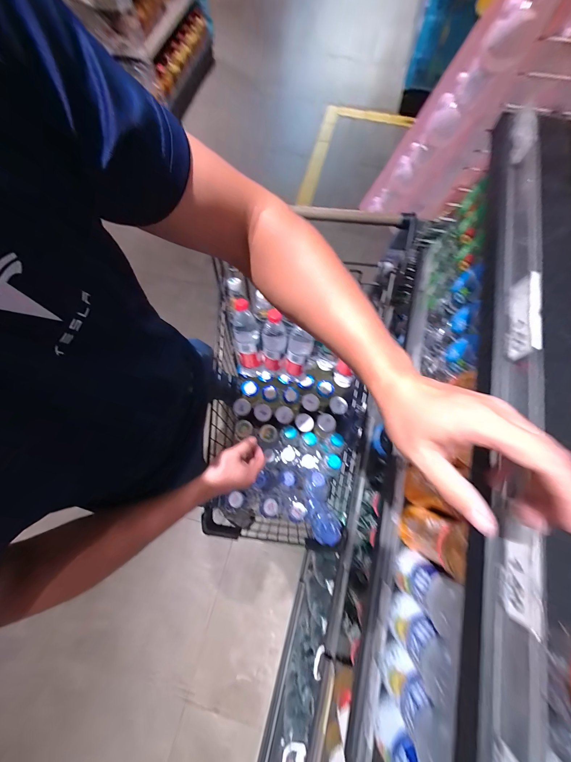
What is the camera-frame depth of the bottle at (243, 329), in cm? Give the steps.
Opposite edges: (242, 297), (249, 369)
Physical size parallel to the image plane ≈ 19.4 cm
Size in pixels = sqrt((249 - 242)^2 + (369 - 297)^2) = 72 px
Focal length ≈ 270 px
Depth = focal length * physical size / size in pixels = 270 * 19.4 / 72 = 72.8 cm
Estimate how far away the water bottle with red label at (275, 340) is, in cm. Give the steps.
Opposite edges: (274, 307), (274, 371)
Physical size parallel to the image plane ≈ 17.2 cm
Size in pixels = 371 - 307 = 64 px
Depth = focal length * physical size / size in pixels = 270 * 17.2 / 64 = 72.6 cm
